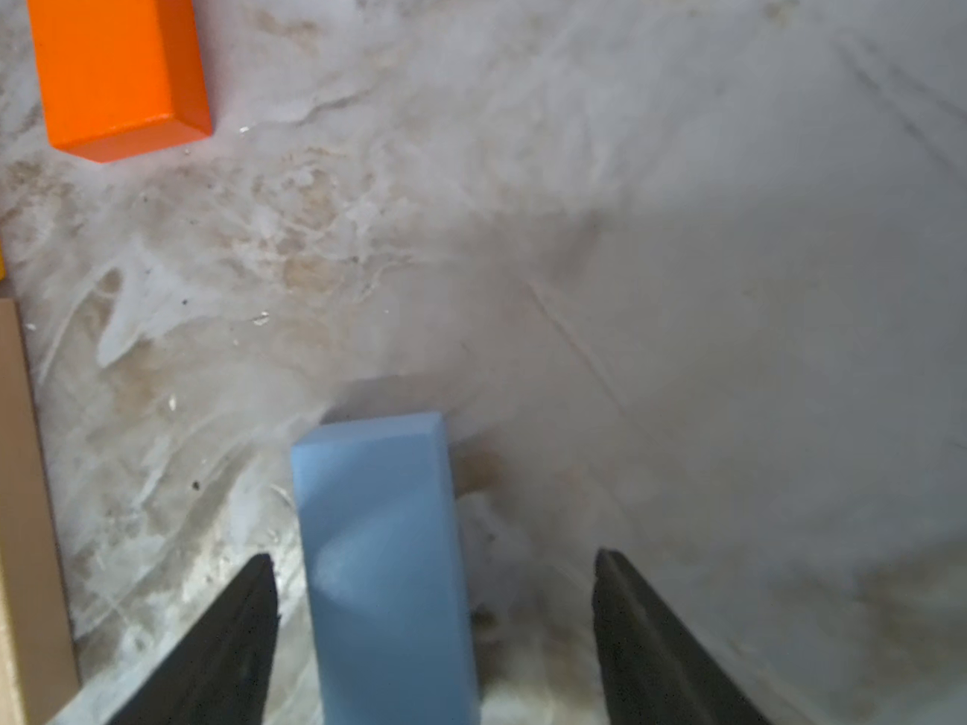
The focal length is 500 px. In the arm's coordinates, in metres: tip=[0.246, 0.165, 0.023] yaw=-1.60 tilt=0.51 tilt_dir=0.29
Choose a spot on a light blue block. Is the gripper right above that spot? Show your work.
Light blue block: pixel (378, 531)
Going straight down, the gripper lands at: (440, 580)
Error right in the image ≈ -0.010 m
Error up in the image ≈ 0.011 m
Image right, in the arm's axes = (cos(yaw), sin(yaw)) = (cos(-1.60), sin(-1.60)) = (-0.029, -1.000)
Image up, in the arm's axes = (-sin(yaw), cos(yaw)) = (1.000, -0.029)
Move = error right · image right + error up · image up = -0.010 · (-0.029, -1.000) + 0.011 · (1.000, -0.029) = (0.011, 0.010) m
New position = tip + move = (0.246, 0.165) + (0.011, 0.010) = (0.257, 0.175) m
Distance to move = √(0.011² + 0.010²) = 0.015 m
Lined up (within 0.02 m)? 0.015 < 0.02, so yes
